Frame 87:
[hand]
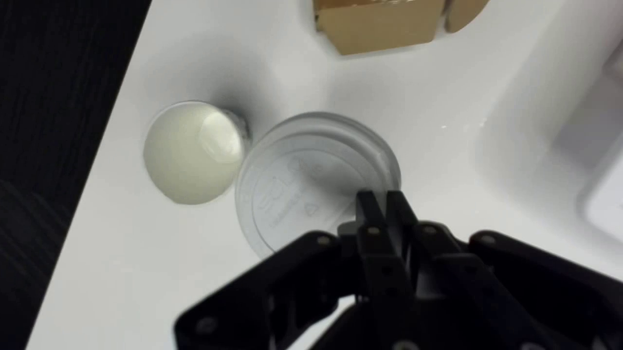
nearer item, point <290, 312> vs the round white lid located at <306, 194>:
point <290, 312>
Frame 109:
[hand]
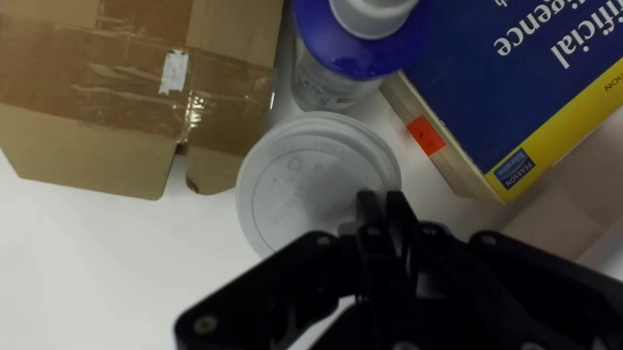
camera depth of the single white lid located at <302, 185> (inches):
7
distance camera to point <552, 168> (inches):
11
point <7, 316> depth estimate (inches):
10
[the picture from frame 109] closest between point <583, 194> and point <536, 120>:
point <536, 120>
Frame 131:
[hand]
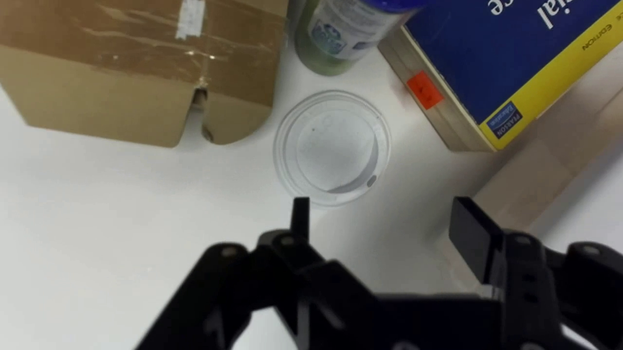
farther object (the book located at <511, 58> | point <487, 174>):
point <487, 174>
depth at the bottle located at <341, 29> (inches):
7
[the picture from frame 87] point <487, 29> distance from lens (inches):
15
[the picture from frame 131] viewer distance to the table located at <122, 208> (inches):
10
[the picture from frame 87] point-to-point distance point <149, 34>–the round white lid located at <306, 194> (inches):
12
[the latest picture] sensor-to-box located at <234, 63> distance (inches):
8
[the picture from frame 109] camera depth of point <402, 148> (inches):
11
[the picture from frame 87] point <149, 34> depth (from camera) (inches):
15
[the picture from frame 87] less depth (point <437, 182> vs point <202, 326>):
point <202, 326>
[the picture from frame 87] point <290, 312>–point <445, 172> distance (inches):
14
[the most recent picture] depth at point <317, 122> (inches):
11
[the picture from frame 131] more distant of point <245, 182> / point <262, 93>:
point <245, 182>
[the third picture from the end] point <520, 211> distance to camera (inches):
17
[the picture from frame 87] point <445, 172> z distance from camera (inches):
16
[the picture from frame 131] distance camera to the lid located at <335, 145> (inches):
11
